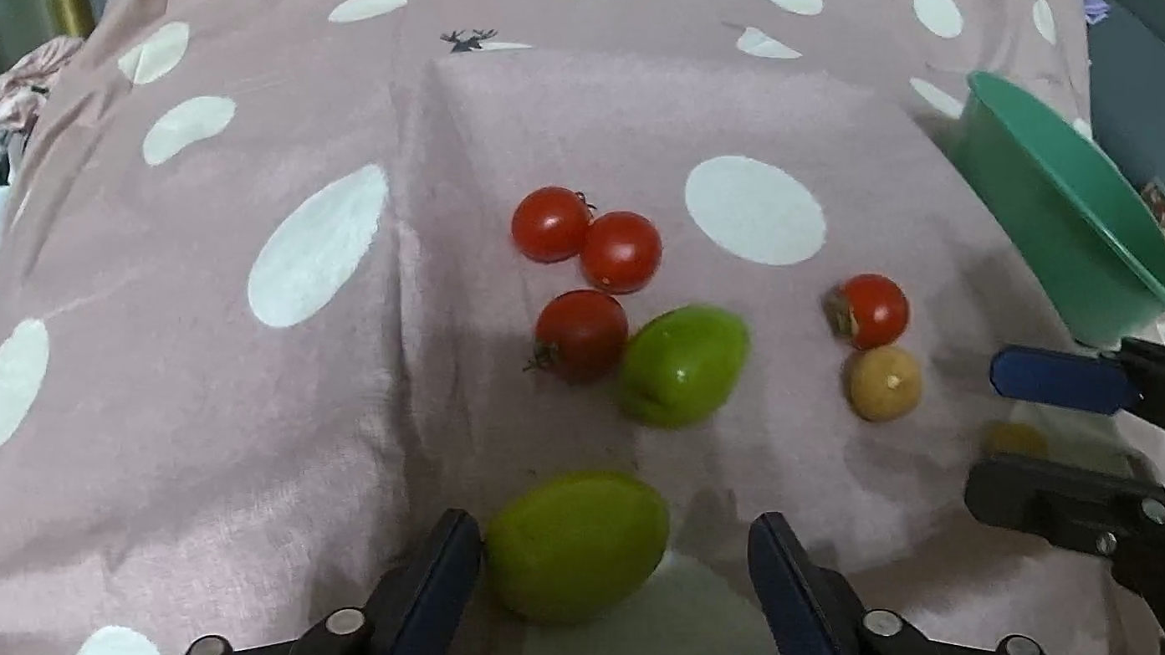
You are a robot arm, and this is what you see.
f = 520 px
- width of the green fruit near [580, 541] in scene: 4.6 cm.
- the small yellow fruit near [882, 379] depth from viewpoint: 15.7 cm.
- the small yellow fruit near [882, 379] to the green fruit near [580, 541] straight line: 11.4 cm.
